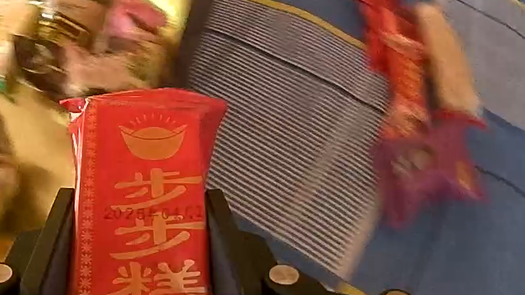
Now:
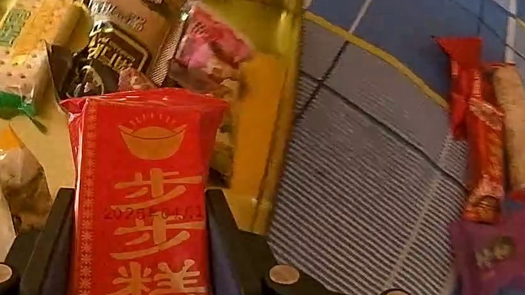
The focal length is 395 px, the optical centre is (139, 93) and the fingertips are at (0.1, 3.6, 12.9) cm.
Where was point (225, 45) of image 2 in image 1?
[145, 17]
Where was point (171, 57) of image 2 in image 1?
[107, 33]
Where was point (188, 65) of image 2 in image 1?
[119, 37]
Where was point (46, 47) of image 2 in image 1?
[12, 38]
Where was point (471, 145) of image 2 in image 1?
[387, 74]
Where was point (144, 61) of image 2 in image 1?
[87, 39]
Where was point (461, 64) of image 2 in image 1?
[375, 7]
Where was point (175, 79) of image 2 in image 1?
[110, 50]
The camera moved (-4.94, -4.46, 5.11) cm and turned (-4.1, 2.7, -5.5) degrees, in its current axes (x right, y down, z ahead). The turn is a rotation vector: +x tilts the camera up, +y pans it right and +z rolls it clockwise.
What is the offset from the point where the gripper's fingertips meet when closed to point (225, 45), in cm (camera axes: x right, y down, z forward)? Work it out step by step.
In image 1: (145, 17)
Lens distortion: small
With the camera's turn undone = (145, 17) rotated by (4.1, -2.7, 5.5) degrees = (135, -13)
Shift in x = 135 - 225 = -90 px
Pixels from centre = 135 - 139 = -4 px
Depth = (focal length * move right - pixels from centre * move ahead) / shift = (395 * (-4.94) - (-4) * 5.11) / (-90) = (-1951.3 - (-20.44)) / (-90) = -1930.86 / (-90) = 21.5 cm
Right of the camera ≈ 4.8 cm
Down from the camera ≈ -2.7 cm
From the fingertips = (right, down, depth) - fingertips = (4.8, -2.7, 21.5) - (0.1, 3.6, 12.9) = (4.7, -6.3, 8.6) cm
Would the fingertips close on that exact spot? no
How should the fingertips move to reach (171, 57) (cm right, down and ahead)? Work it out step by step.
In image 1: (107, 33)
Lens distortion: small
With the camera's turn undone = (107, 33) rotated by (4.1, -2.7, 5.5) degrees = (95, 0)
Shift in x = 95 - 171 = -76 px
Pixels from centre = 95 - 139 = -44 px
Depth = (focal length * move right - pixels from centre * move ahead) / shift = (395 * (-4.94) - (-44) * 5.11) / (-76) = (-1951.3 - (-224.84)) / (-76) = -1726.46 / (-76) = 22.7 cm
Right of the camera = (x - centre x) * depth / focal length = (171 - 139) * 22.7 / 395 = 1.8 cm
Down from the camera = (y - centre y) * depth / focal length = (57 - 93) * 22.7 / 395 = -2.1 cm
From the fingertips = (right, down, depth) - fingertips = (1.8, -2.1, 22.7) - (0.1, 3.6, 12.9) = (1.7, -5.7, 9.8) cm
Would the fingertips close on that exact spot? no
